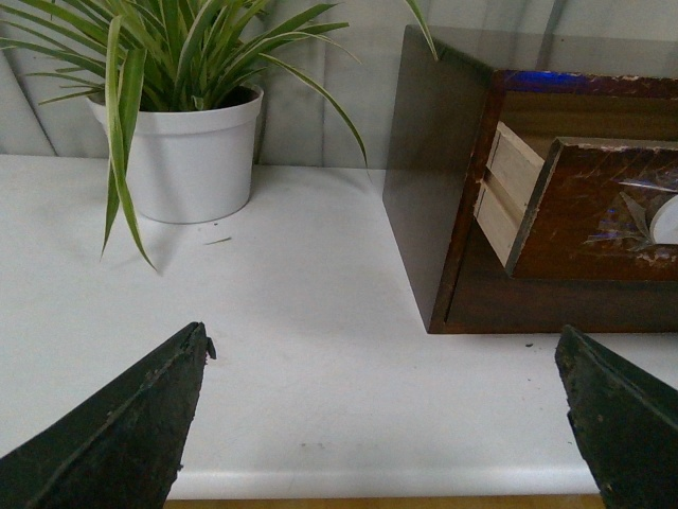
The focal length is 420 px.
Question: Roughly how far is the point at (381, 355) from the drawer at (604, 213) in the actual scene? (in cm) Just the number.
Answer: 18.4

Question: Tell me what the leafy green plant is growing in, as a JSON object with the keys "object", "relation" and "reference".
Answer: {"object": "green plant", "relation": "in", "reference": "white pot"}

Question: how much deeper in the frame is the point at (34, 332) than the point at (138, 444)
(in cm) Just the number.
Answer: 25.6

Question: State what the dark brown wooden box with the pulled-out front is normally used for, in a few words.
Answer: Storing small items

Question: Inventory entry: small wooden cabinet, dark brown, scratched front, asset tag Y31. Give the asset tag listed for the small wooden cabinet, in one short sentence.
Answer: The cabinet's asset tag is Y31.

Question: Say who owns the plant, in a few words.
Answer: Can't tell from the photo

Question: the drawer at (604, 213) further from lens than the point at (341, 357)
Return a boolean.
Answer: False

